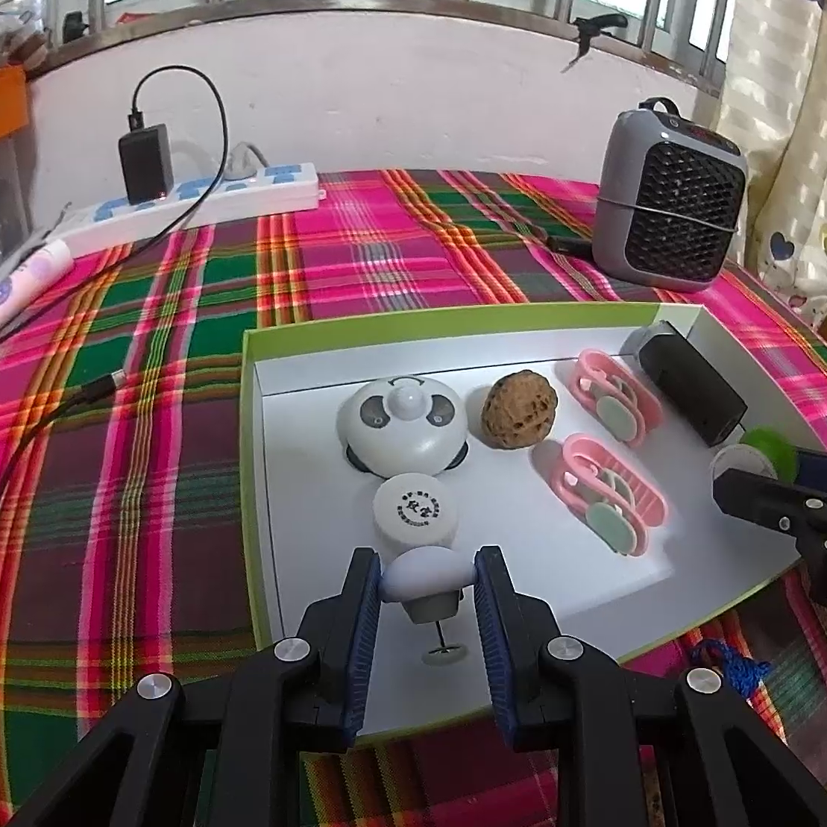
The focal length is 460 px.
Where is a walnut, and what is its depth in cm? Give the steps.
Position in the image: (520, 409)
Endpoints: (510, 450), (526, 369)
Apparent span = √((526 - 510)² + (450 - 369)²) = 83 px
Actual span ≈ 3.1 cm
Distance = focal length × actual span / apparent span = 460 × 3.1 / 83 = 17.2 cm
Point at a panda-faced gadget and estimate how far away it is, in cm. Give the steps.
Position in the image: (400, 423)
Endpoints: (337, 431), (467, 423)
Apparent span = √((467 - 337)² + (431 - 423)²) = 130 px
Actual span ≈ 4.8 cm
Distance = focal length × actual span / apparent span = 460 × 4.8 / 130 = 17.0 cm
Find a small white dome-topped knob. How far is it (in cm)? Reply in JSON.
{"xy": [423, 581], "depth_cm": 10.8}
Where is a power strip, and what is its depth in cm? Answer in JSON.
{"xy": [259, 195], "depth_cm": 31.8}
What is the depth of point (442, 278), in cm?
27.1
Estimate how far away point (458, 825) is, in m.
0.093
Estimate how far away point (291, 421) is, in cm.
18.0
